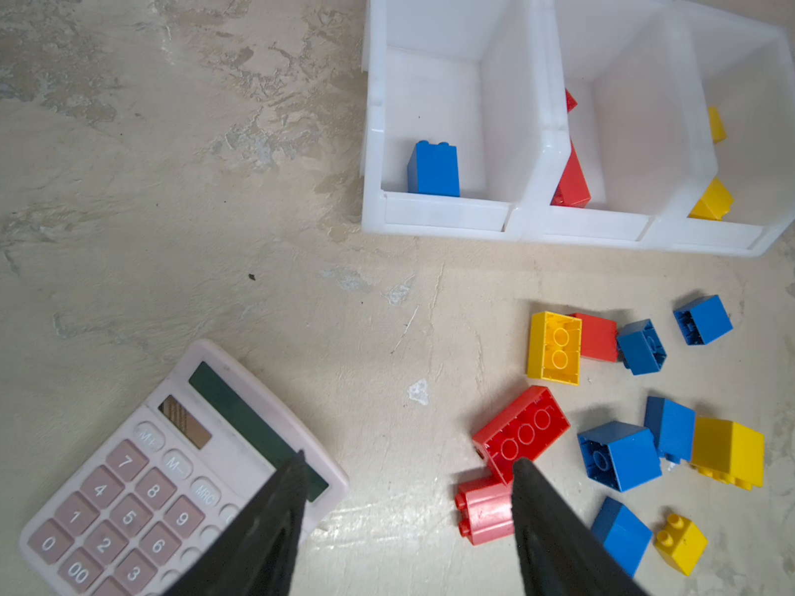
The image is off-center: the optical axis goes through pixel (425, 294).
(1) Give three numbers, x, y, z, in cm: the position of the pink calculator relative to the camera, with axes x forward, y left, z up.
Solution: (18.3, 15.1, -11.9)
